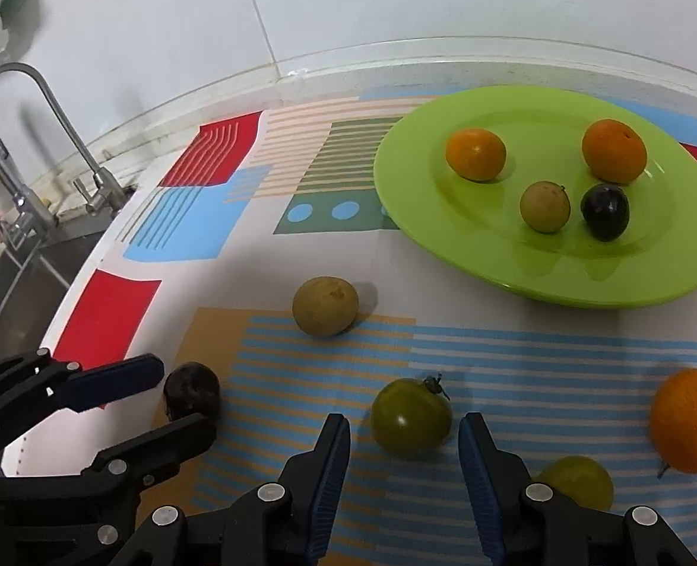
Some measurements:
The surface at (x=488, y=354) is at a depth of 0.139 m.
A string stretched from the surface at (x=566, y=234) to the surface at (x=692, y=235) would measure 0.076 m.
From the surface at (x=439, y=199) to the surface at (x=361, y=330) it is 0.082 m.
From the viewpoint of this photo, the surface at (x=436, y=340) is 0.150 m away.
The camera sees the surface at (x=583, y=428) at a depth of 0.108 m.
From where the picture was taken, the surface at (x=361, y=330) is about 0.163 m away.
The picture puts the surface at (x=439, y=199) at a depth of 0.187 m.
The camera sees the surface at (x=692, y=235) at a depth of 0.126 m.
